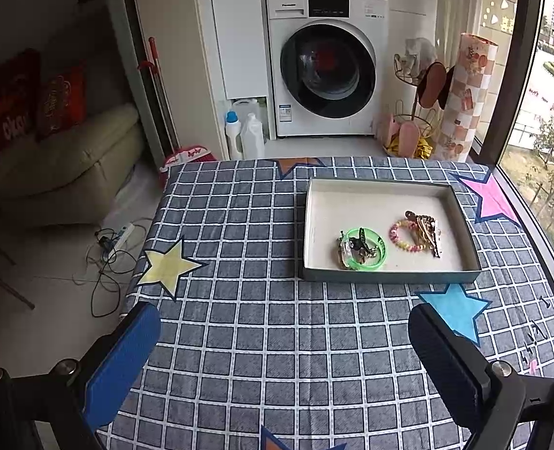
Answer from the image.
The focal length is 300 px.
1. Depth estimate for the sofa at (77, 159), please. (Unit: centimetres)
Estimated at 94 centimetres.
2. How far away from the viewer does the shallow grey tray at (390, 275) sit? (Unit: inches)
I'd say 16 inches.
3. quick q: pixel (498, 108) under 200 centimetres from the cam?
Yes.
